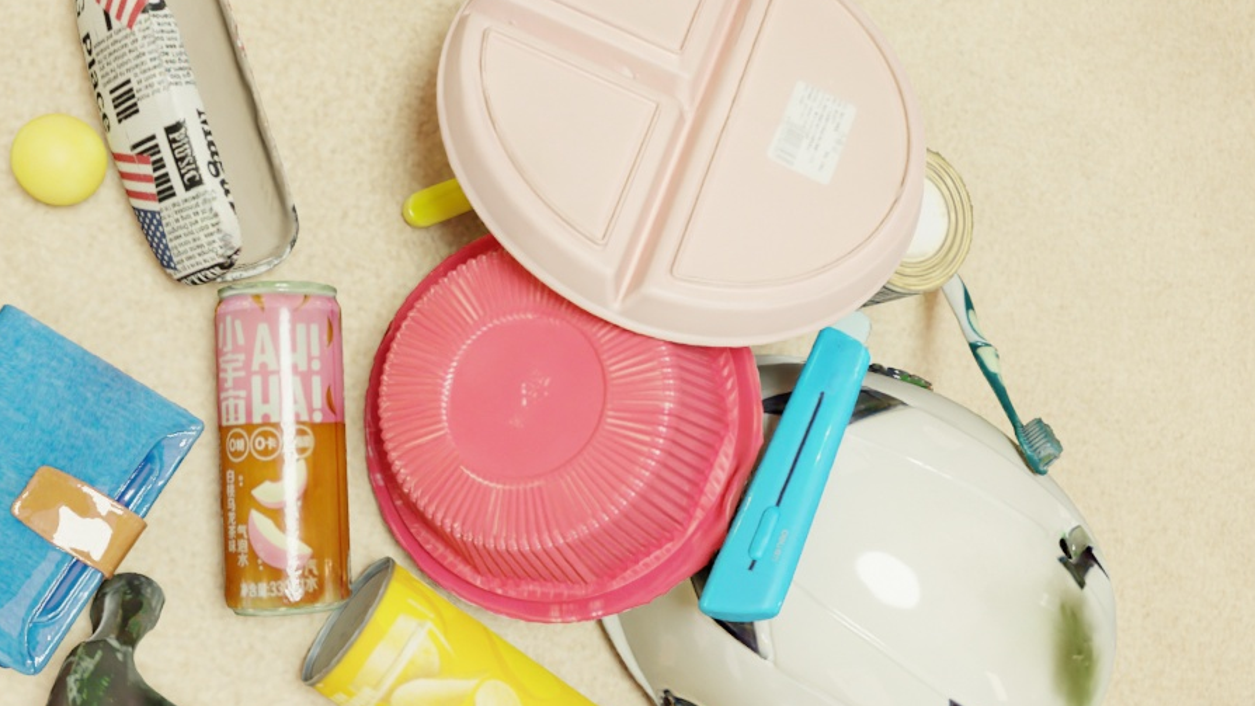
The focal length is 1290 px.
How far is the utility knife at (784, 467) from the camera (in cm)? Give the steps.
Edge pixels: (863, 314), (731, 621)
True size across the view ≈ 14.7 cm
Size in the image = √((863 - 731)² + (621 - 314)²) = 334 px
Depth = focal length × true size / size in the image = 1290 × 14.7 / 334 = 56.8 cm
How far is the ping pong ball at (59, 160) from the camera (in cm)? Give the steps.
Edge pixels: (9, 160), (108, 160)
True size across the view ≈ 4.4 cm
Size in the image = 108 - 9 = 99 px
Depth = focal length × true size / size in the image = 1290 × 4.4 / 99 = 57.3 cm
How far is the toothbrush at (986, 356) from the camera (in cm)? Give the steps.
Edge pixels: (955, 277), (1050, 467)
True size across the view ≈ 11.0 cm
Size in the image = √((1050 - 955)² + (467 - 277)²) = 212 px
Depth = focal length × true size / size in the image = 1290 × 11.0 / 212 = 66.9 cm
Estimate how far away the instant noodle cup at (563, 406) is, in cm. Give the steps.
Edge pixels: (370, 373), (726, 531)
True size across the view ≈ 17.4 cm
Size in the image = √((726 - 370)² + (531 - 373)²) = 389 px
Depth = focal length × true size / size in the image = 1290 × 17.4 / 389 = 57.7 cm
